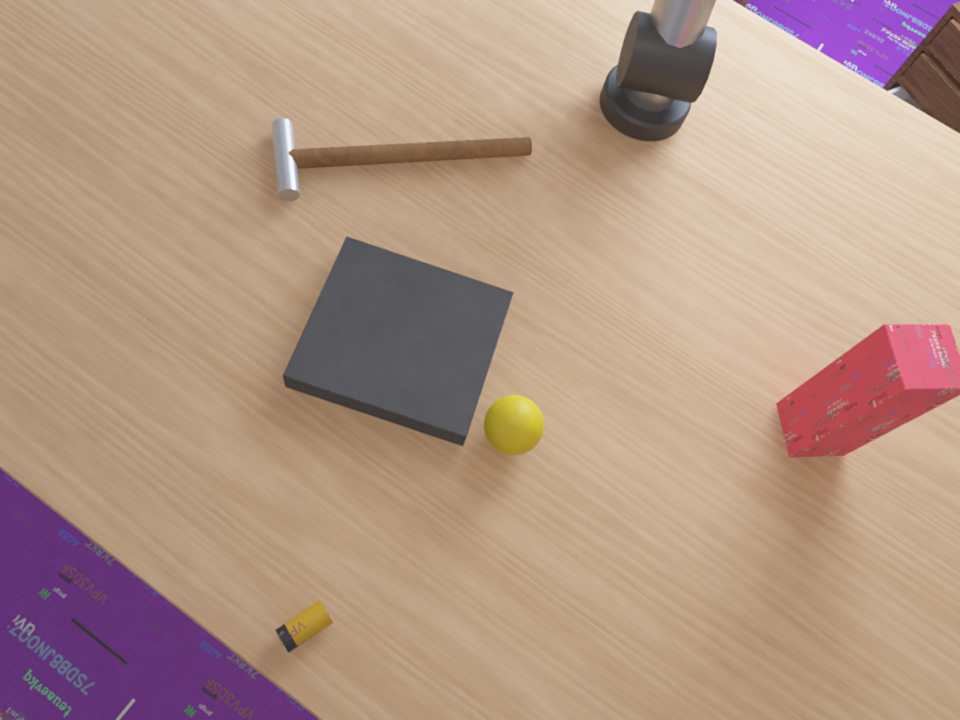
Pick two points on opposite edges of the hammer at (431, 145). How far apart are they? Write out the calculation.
Actual size ≈ 32.9 cm
Edge pixels: (275, 160), (525, 137)
Size in pixels = √((525 - 275)² + (160 - 137)²) = 251 px
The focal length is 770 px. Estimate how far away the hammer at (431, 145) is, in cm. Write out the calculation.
Distance from the camera = focal length × actual size / size in pixels = 770 × 32.9 / 251 = 100.9 cm
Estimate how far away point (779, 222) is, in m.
1.070
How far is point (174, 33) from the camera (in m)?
1.056
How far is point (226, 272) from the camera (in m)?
0.919
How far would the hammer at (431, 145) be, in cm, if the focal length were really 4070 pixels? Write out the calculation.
Distance from the camera = focal length × actual size / size in pixels = 4070 × 32.9 / 251 = 533.5 cm
